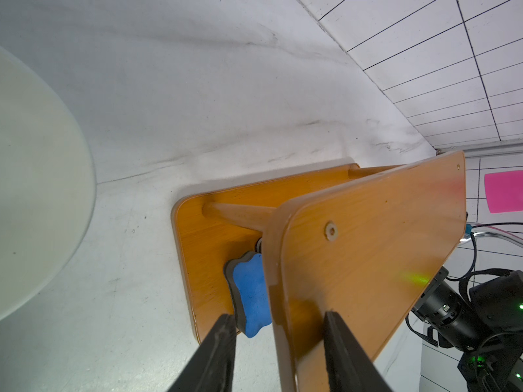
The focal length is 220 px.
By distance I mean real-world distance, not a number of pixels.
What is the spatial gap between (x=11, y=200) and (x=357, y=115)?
0.413m

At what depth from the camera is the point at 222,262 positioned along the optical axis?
21.3 centimetres

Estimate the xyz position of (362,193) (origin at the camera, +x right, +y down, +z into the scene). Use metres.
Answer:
(0.051, -0.001, 0.108)

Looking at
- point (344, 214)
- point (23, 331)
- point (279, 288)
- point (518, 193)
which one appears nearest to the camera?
point (279, 288)

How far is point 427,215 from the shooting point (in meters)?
0.169

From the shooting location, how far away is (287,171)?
27.4 centimetres

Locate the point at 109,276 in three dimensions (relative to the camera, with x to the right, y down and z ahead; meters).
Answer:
(-0.111, 0.056, 0.168)

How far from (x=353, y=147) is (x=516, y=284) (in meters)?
0.250

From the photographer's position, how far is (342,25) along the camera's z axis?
0.325 m

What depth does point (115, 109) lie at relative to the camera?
0.170 meters

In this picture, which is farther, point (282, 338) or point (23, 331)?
point (23, 331)

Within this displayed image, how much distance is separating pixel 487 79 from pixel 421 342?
1.985 feet

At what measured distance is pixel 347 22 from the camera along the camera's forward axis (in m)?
0.320

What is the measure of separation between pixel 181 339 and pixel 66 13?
0.800 ft

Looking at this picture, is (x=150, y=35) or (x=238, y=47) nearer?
(x=150, y=35)

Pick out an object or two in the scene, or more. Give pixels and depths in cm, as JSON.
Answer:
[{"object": "blue eraser", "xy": [251, 295], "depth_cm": 20.4}]

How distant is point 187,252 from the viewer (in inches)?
7.62

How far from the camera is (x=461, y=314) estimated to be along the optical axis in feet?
0.814
